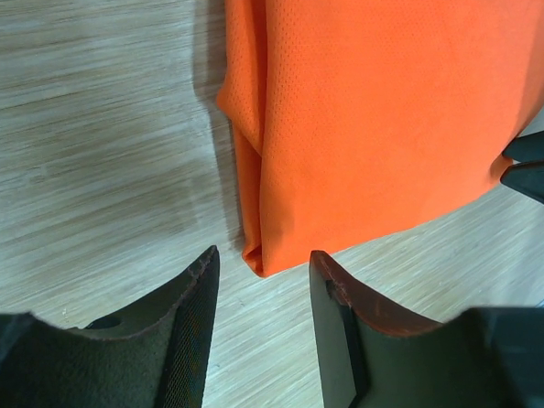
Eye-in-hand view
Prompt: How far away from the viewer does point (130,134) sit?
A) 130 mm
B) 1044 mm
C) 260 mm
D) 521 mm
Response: A

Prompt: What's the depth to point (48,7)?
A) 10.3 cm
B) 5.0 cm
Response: A

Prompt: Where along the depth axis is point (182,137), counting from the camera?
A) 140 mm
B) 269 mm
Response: A

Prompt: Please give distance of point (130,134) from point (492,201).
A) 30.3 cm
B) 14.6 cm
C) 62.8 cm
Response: A

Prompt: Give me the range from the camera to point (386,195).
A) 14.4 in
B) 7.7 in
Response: B

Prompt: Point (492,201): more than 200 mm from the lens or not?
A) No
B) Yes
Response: B

